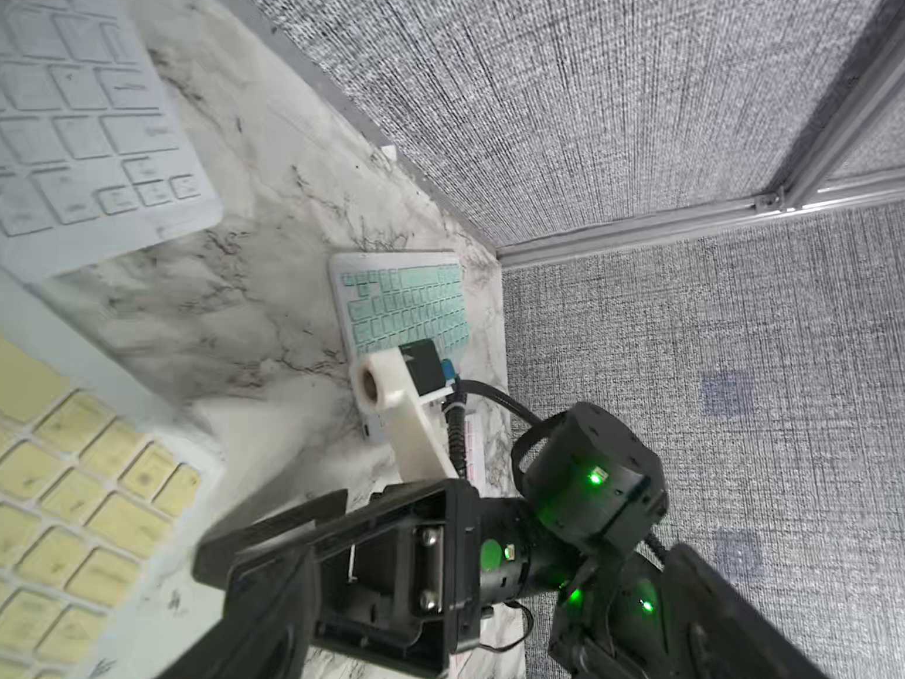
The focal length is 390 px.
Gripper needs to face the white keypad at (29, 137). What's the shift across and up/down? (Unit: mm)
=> 171 mm left, then 85 mm up
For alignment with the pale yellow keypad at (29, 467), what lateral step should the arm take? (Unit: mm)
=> 163 mm left
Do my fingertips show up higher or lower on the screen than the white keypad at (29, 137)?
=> lower
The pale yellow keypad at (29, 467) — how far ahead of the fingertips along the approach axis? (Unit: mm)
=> approximately 44 mm
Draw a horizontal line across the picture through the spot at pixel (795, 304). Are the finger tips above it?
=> no
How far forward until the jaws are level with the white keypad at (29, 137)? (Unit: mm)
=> approximately 102 mm
